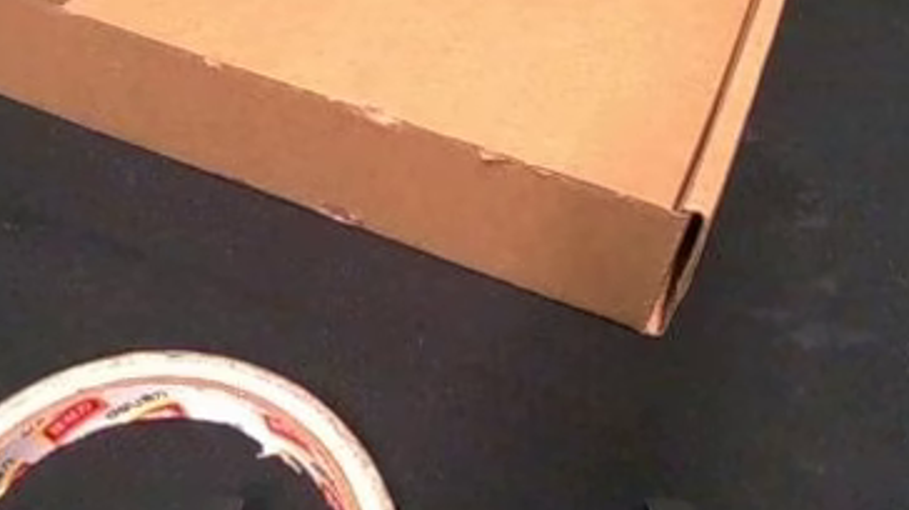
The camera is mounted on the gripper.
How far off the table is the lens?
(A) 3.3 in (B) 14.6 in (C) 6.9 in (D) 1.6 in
(C) 6.9 in
